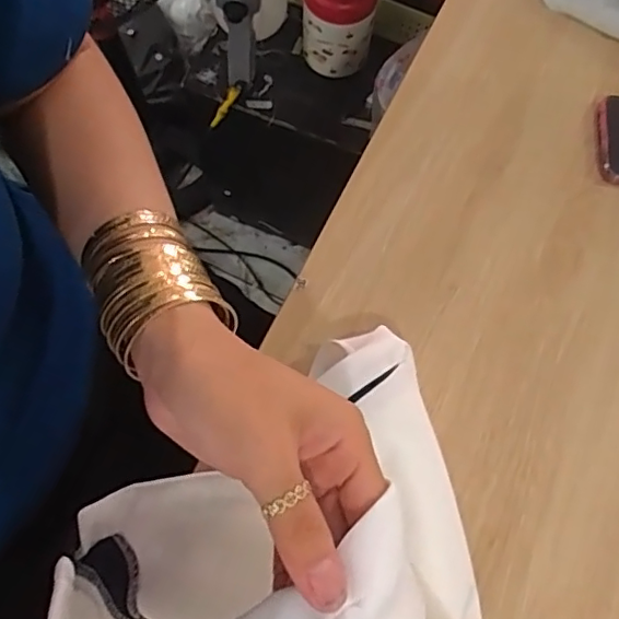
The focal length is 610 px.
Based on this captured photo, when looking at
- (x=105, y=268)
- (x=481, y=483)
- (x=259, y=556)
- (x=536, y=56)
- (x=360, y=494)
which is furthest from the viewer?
(x=536, y=56)

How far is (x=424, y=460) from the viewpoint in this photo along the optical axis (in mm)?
354

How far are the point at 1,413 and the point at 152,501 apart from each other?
0.304 ft

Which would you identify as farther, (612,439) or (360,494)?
(612,439)

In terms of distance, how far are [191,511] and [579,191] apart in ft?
1.154

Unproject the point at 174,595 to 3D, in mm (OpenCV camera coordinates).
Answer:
(-69, 147, 340)

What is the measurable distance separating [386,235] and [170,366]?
0.774 ft

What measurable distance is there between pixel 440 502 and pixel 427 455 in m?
0.025

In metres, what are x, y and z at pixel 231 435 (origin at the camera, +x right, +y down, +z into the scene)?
(-0.028, 0.045, 0.230)

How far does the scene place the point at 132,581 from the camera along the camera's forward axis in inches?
13.74

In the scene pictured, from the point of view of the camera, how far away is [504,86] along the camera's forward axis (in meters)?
0.478

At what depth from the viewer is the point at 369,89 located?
0.876 metres

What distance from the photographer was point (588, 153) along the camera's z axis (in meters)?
0.458

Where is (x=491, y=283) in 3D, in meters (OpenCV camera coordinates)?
(0.130, -0.019, 0.428)

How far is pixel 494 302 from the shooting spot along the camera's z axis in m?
0.422

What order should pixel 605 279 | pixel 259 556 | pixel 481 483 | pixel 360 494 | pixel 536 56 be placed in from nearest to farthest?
pixel 360 494 → pixel 259 556 → pixel 481 483 → pixel 605 279 → pixel 536 56

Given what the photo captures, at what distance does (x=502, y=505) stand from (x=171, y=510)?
198mm

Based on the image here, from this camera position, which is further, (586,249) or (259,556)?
(586,249)

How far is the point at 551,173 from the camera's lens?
0.456 meters

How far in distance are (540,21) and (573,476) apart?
1.226 feet

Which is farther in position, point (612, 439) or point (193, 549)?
point (612, 439)

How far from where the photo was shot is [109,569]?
1.174ft

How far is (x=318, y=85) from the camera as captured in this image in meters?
0.888
